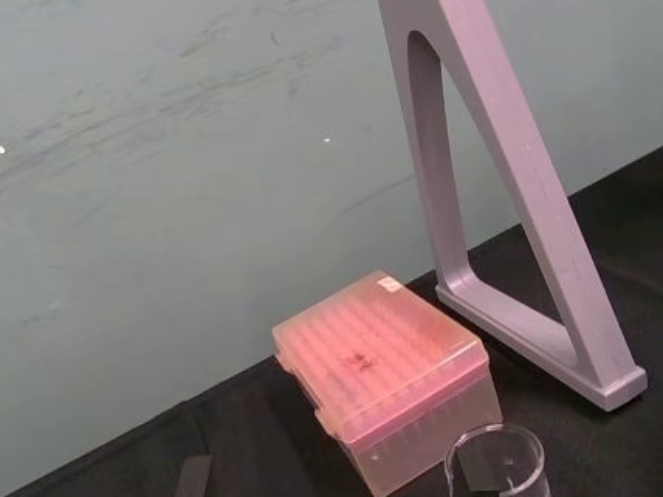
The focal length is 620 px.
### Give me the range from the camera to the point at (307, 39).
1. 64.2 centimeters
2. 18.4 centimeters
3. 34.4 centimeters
1. 64.2 centimeters

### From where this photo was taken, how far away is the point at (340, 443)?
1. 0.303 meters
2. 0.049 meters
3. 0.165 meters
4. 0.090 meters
1. 0.303 meters

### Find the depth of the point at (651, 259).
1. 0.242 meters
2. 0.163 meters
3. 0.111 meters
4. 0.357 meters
4. 0.357 meters

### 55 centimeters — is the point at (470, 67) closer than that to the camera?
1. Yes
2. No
1. Yes

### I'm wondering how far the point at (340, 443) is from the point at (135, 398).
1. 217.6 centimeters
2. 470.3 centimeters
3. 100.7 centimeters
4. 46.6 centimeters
4. 46.6 centimeters

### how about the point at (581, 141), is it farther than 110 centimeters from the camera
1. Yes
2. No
2. No

